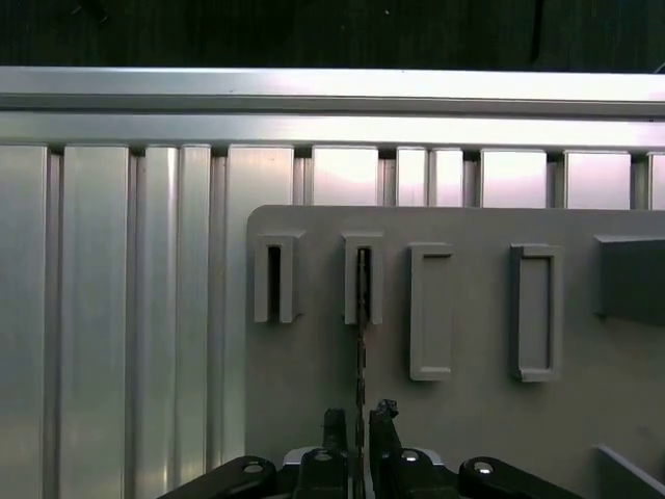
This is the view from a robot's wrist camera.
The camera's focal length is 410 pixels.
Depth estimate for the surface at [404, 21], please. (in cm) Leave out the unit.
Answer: 101.9
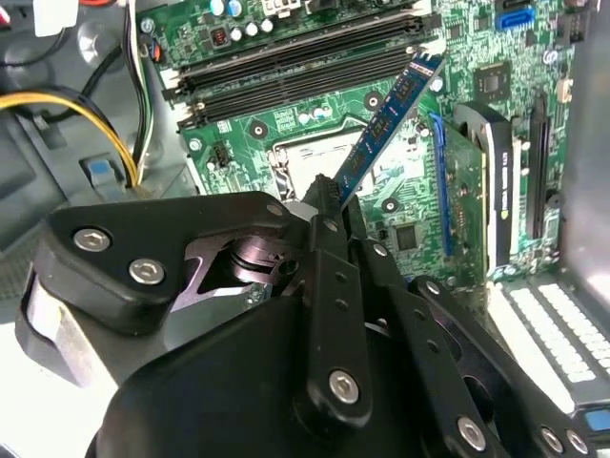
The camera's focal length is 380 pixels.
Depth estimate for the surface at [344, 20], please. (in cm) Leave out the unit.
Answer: 21.1
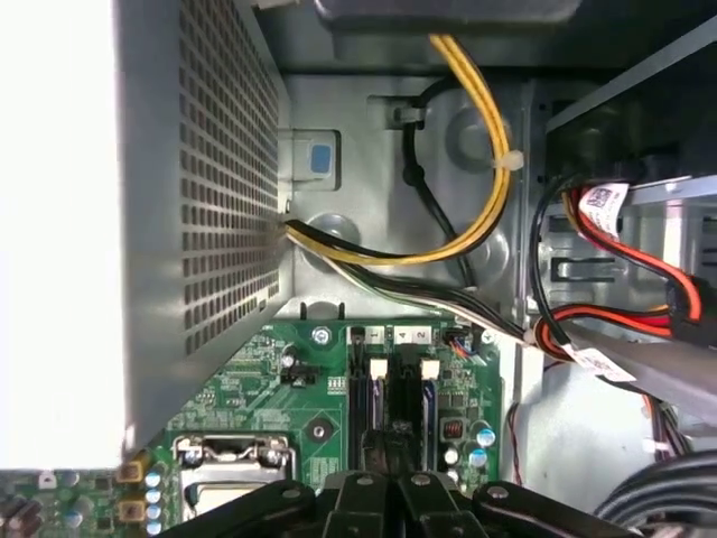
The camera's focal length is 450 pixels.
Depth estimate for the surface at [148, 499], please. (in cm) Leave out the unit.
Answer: 19.1
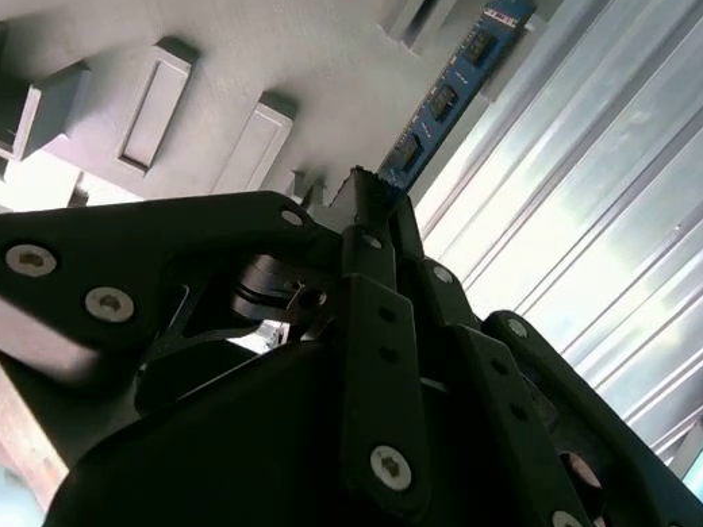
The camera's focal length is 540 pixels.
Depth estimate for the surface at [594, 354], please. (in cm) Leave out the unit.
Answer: 32.8
